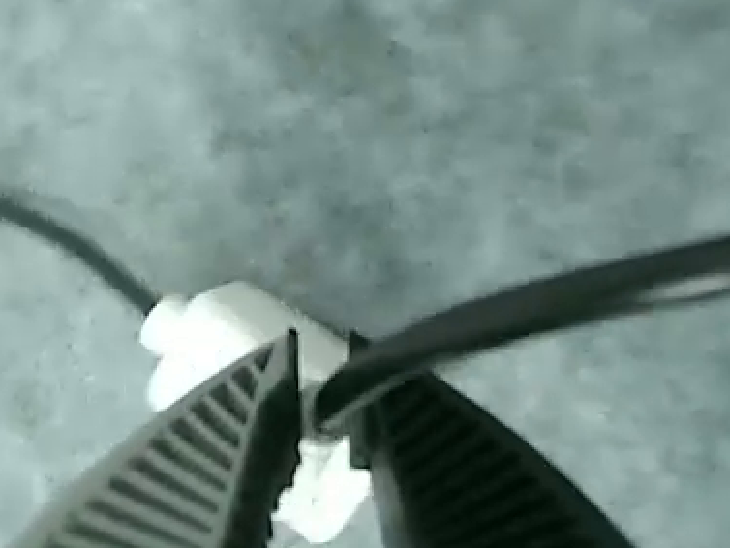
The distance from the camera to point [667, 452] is 6.2 inches.
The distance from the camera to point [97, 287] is 7.3 inches.
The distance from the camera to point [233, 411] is 4.5 inches.
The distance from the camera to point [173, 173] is 6.9 inches.
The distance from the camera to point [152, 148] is 6.9 inches.
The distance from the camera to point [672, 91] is 5.6 inches.
